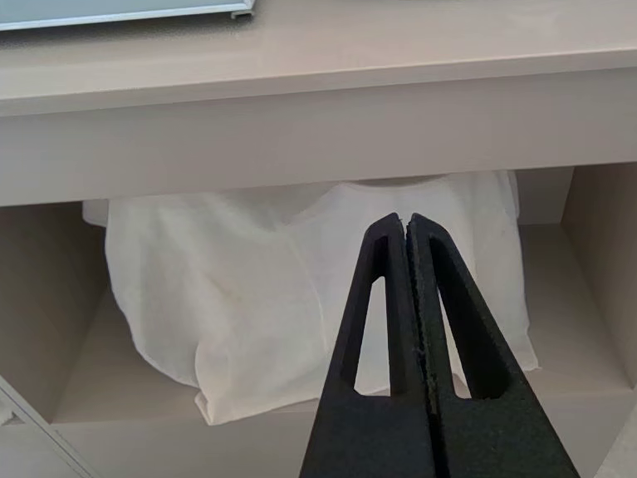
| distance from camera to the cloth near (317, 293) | 68.2 cm |
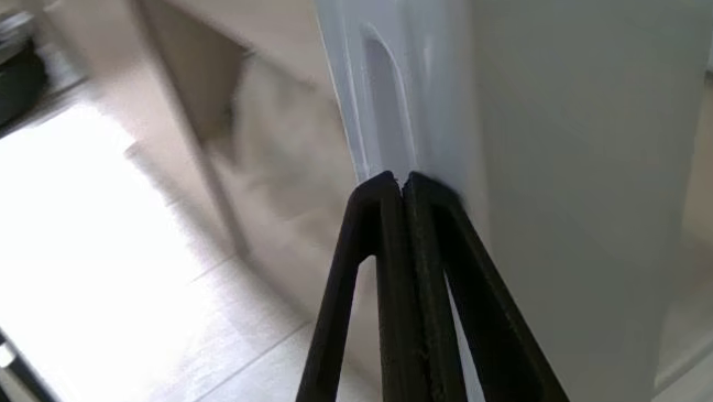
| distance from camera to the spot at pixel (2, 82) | 236.1 cm |
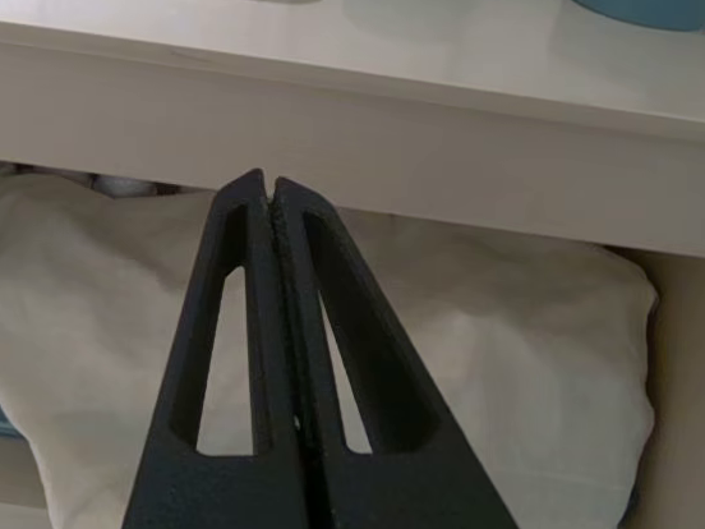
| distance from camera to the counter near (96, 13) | 53.6 cm |
